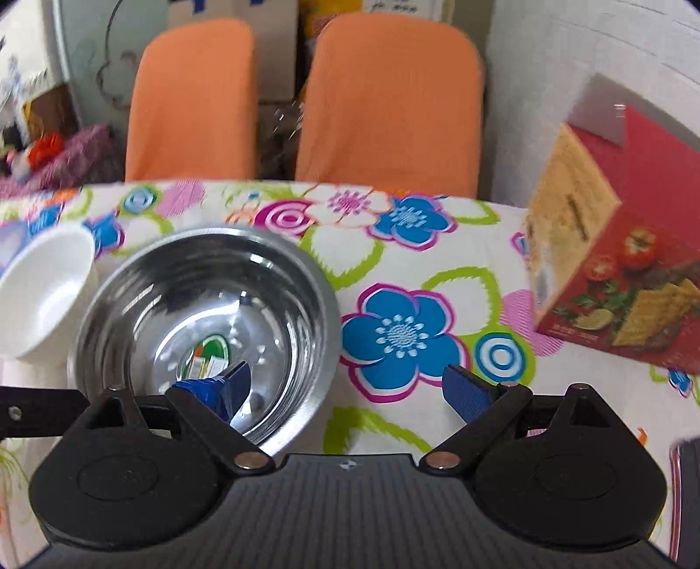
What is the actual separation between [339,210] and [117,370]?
212 millimetres

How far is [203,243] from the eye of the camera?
7.08 inches

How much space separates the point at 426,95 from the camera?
58.5 cm

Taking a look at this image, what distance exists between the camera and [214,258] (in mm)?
183

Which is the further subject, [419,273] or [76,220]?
[76,220]

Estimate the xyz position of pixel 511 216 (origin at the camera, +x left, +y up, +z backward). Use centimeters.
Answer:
(-15.7, 6.8, -28.7)

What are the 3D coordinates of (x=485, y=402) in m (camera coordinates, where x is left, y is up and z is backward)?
(-0.044, -0.038, -0.094)

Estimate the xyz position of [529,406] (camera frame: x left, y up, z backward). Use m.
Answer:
(-0.051, -0.035, -0.079)

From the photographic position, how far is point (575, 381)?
176mm

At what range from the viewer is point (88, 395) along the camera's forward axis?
118mm

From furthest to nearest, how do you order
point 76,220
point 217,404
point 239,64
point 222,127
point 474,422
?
point 222,127
point 239,64
point 76,220
point 217,404
point 474,422

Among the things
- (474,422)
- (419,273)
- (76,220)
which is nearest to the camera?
(474,422)

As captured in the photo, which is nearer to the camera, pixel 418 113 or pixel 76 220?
pixel 76 220

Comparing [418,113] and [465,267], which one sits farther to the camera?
[418,113]

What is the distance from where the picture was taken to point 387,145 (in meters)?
0.645

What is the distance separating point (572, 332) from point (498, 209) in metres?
0.150

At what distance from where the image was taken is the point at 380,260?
9.44 inches

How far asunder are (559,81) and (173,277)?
0.732 meters

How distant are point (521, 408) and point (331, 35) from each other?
0.724 meters

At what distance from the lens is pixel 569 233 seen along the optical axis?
17.1 cm

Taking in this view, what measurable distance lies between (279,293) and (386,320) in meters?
0.069

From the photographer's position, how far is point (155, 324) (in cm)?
17.8

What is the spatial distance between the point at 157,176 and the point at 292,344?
77.8cm
